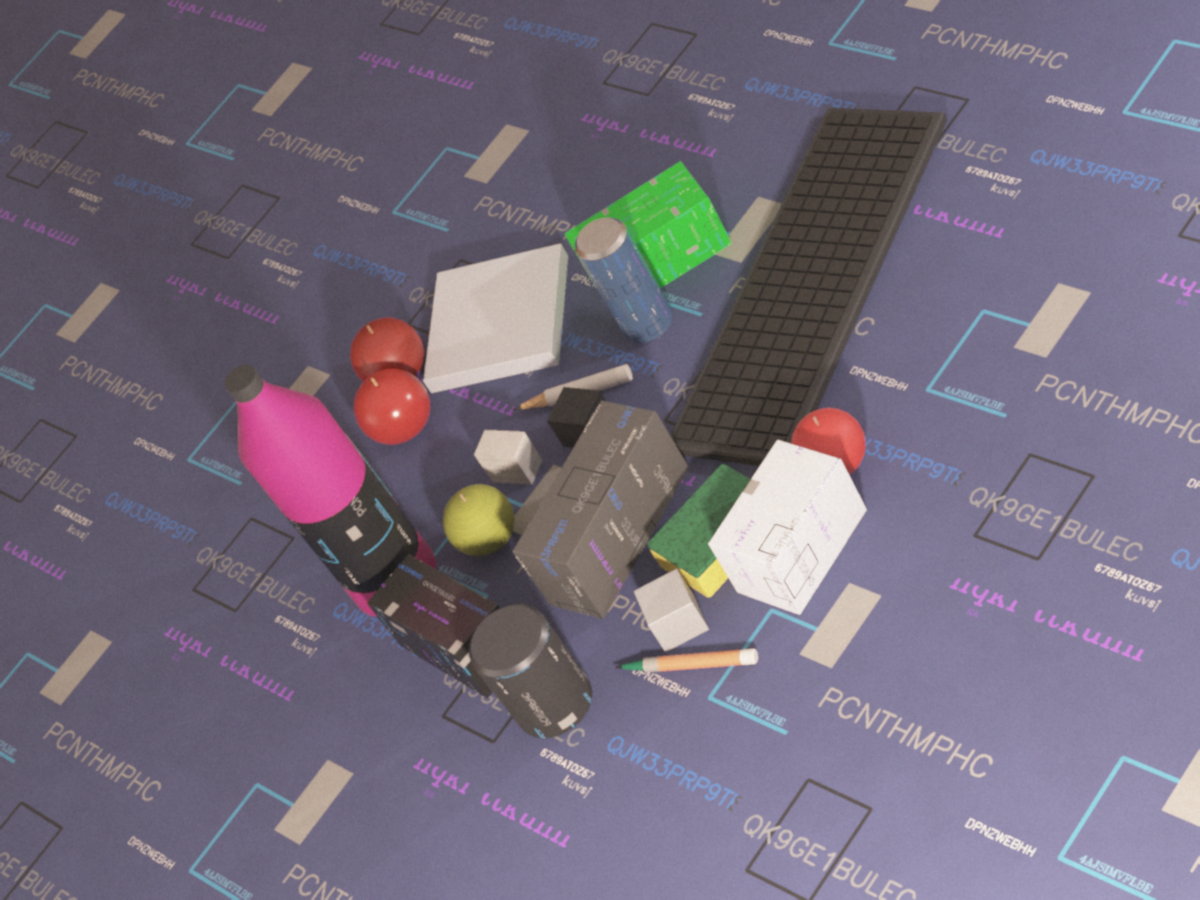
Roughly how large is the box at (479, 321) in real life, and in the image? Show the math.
Actual size: about 14.4 cm
Opposite edges: (430, 332), (563, 303)
Size in pixels = sqrt((563 - 430)^2 + (332 - 303)^2) = 136 px
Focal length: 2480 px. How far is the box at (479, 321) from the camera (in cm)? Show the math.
Depth = focal length * actual size / size in pixels = 2480 * 14.4 / 136 = 262.6 cm
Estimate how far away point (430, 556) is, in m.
2.35
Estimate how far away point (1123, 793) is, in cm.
193.6
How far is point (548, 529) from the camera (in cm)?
221.1
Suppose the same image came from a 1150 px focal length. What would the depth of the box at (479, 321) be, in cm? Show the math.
Depth = focal length * actual size / size in pixels = 1150 * 14.4 / 136 = 121.8 cm
